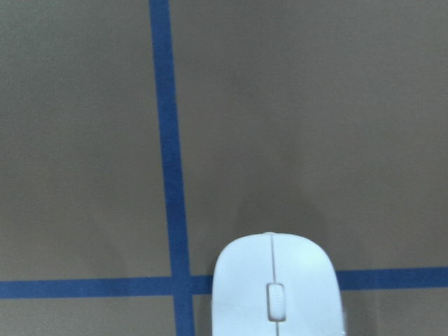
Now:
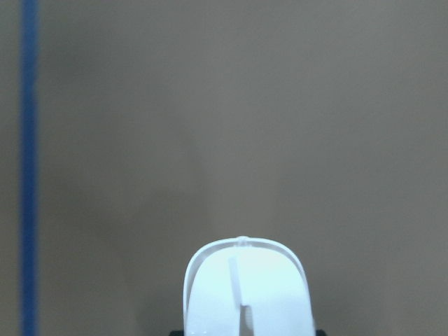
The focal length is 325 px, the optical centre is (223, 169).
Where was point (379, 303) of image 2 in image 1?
out of view
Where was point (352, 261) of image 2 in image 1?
out of view
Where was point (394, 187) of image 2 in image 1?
out of view
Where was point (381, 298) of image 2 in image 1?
out of view
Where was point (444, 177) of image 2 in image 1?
out of view
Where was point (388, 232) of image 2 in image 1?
out of view
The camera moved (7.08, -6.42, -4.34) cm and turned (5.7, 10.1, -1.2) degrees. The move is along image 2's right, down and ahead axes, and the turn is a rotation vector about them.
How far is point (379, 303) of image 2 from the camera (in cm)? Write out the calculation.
In image 1: out of view, so can't triangulate
Depth ≈ 20.6 cm
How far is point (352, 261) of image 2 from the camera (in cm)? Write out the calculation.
In image 1: out of view, so can't triangulate
Depth ≈ 20.7 cm
